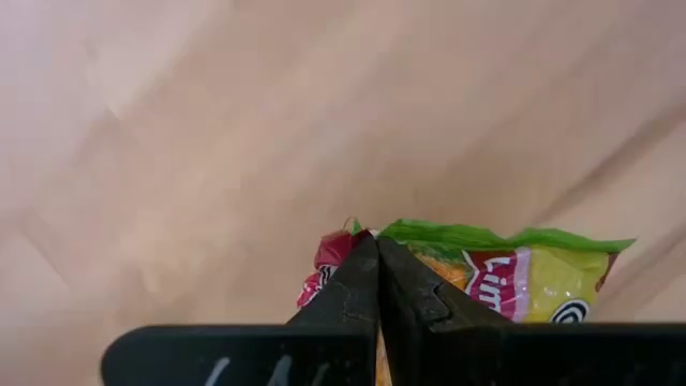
### What's the depth to point (619, 291), in inches? Digits only.
6.7

### Calculate the distance from point (127, 103) to point (331, 201). (Unit: inches) Digits only.
4.8

### At what distance from the camera does point (127, 103) appear, in inches? Digits only.
7.3

### Report the depth value at point (62, 36). (Unit: inches) Digits only.
7.3

